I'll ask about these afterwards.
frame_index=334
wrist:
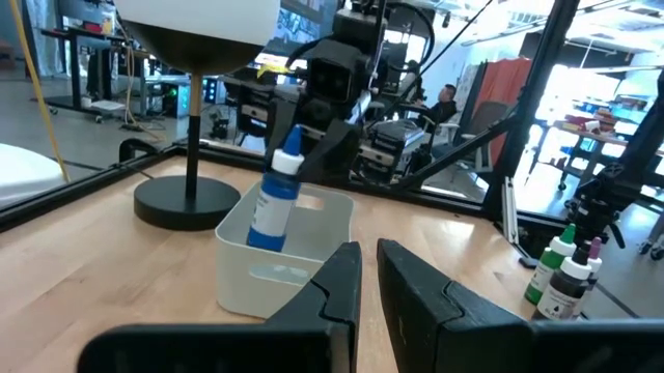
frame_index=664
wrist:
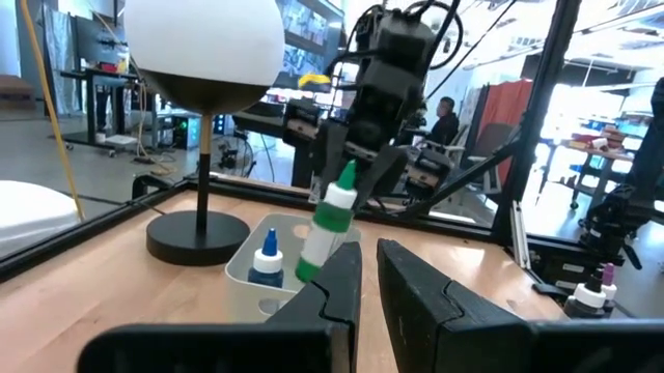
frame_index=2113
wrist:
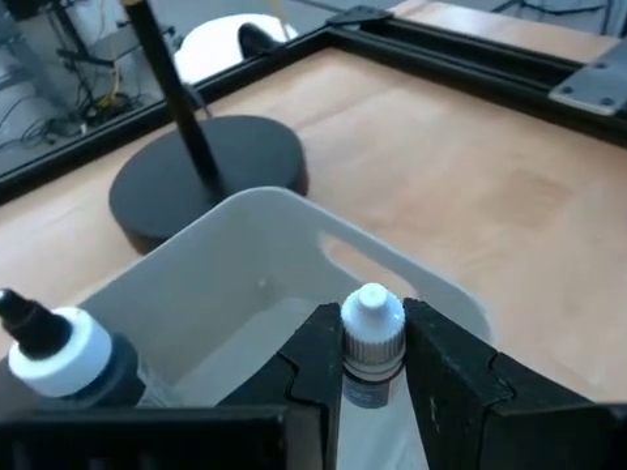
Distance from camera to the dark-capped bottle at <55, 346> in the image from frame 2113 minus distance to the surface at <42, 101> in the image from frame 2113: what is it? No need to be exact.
-249 cm
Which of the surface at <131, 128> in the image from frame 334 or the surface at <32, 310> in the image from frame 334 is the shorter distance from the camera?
the surface at <32, 310> in the image from frame 334
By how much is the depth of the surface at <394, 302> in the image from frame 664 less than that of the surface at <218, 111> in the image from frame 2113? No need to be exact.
37 cm
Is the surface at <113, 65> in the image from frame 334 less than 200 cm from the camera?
no
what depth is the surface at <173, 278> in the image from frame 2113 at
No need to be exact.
21 cm
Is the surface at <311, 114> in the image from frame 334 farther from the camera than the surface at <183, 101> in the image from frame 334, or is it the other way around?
the surface at <183, 101> in the image from frame 334
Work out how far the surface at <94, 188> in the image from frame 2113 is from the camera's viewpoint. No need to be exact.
38 cm
